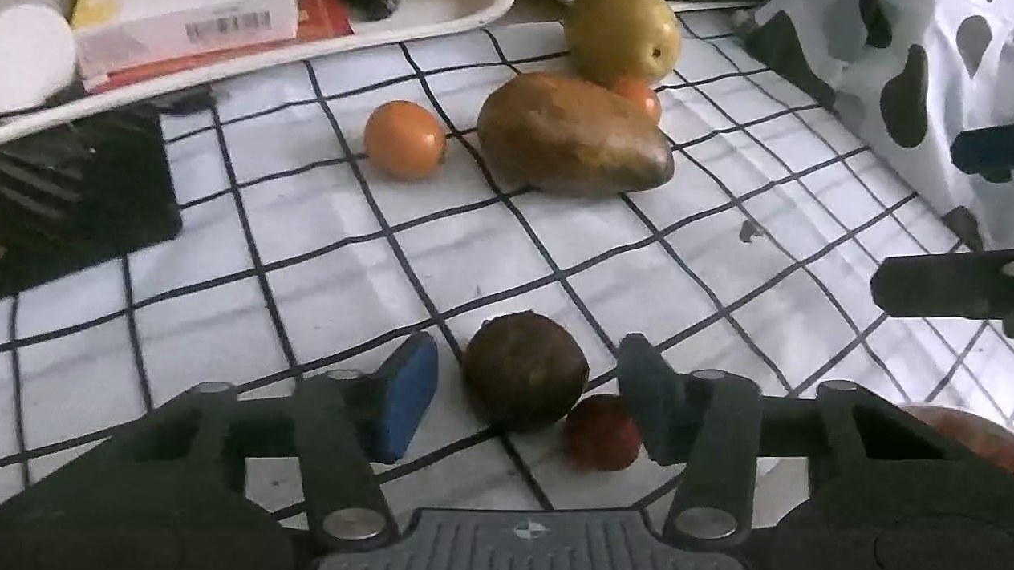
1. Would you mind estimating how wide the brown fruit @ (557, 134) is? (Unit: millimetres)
43 millimetres
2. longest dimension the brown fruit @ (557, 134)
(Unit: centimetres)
7.6 centimetres
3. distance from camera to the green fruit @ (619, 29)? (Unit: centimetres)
25.7 centimetres
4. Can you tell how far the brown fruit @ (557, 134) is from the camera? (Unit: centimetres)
20.8 centimetres
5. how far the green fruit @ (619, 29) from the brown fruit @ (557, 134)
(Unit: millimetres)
80 millimetres
